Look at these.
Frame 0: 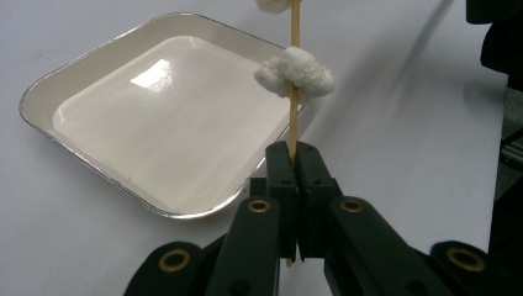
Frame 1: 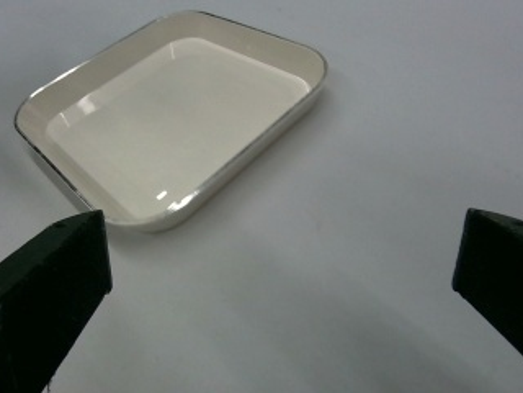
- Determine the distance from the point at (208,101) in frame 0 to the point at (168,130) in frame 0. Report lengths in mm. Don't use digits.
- thirty-five millimetres
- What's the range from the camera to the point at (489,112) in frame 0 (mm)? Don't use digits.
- two hundred six millimetres
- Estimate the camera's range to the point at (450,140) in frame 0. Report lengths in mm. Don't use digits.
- one hundred eighty-five millimetres
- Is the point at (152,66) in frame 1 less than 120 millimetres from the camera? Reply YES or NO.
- NO
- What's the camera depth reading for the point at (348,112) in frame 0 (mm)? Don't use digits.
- one hundred ninety-six millimetres
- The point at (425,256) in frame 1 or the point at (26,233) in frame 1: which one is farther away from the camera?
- the point at (26,233) in frame 1
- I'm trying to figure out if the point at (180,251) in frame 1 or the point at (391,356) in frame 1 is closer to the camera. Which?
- the point at (391,356) in frame 1
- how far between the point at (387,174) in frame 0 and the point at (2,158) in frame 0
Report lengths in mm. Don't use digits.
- two hundred twenty-eight millimetres
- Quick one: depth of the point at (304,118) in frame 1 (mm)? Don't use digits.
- two hundred one millimetres
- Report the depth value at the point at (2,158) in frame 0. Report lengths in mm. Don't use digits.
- one hundred fifty-four millimetres
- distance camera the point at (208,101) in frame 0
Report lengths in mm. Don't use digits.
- one hundred eighty-nine millimetres
